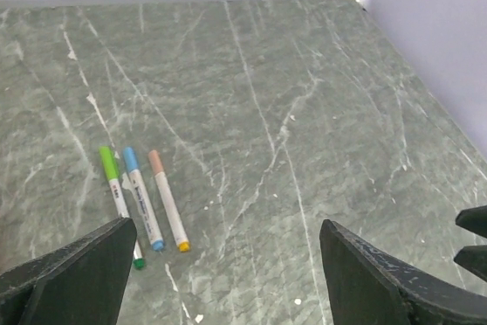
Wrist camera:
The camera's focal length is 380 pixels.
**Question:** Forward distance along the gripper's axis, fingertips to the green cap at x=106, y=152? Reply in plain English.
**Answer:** Measured along the approach axis, the fingertips are short of the green cap at x=106, y=152 by 205 mm.

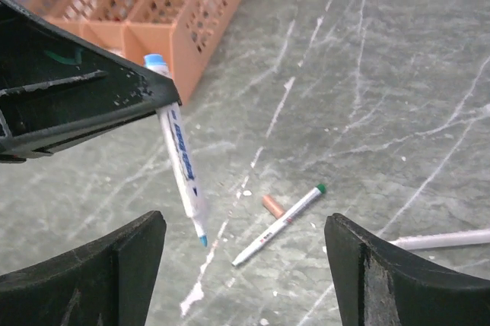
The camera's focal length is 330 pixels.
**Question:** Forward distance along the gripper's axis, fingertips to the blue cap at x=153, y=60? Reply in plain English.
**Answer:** Measured along the approach axis, the fingertips are short of the blue cap at x=153, y=60 by 83 mm.

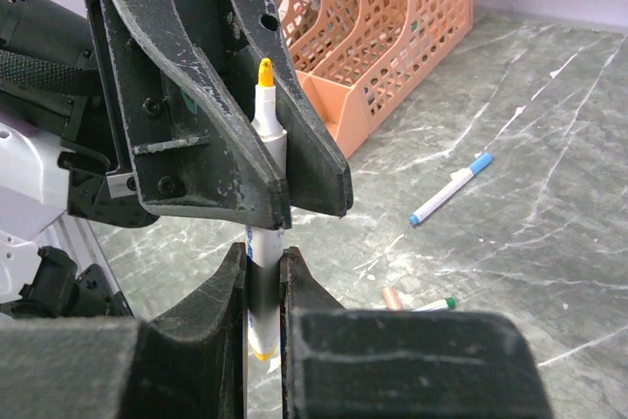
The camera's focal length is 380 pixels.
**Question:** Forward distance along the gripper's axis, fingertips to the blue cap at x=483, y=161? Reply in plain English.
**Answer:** Measured along the approach axis, the fingertips are short of the blue cap at x=483, y=161 by 245 mm.

